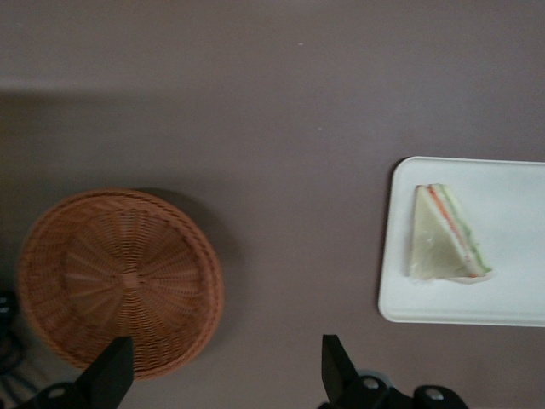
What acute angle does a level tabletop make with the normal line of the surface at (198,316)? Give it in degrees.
39

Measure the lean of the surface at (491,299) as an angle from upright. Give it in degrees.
89

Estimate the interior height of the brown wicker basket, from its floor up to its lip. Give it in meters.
0.04

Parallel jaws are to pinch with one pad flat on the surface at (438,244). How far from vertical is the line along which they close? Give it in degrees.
83

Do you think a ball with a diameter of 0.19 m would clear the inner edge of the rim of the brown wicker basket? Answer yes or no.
Yes

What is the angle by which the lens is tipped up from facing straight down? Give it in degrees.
9

